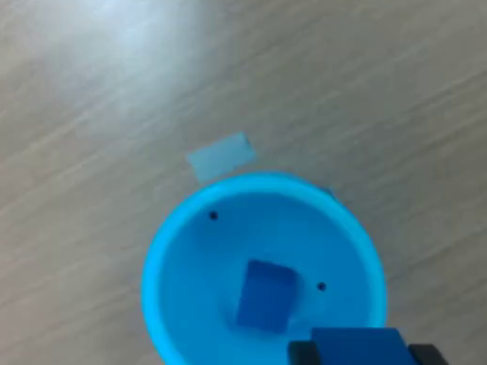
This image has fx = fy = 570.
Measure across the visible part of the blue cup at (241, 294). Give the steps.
Actual span ≈ 9.9 cm
Edges: (162, 357), (349, 212)
Apparent span = √((349 − 162)² + (357 − 212)²) = 237 px
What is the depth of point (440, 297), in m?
0.304
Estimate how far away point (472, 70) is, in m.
0.285
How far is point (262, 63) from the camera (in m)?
0.291
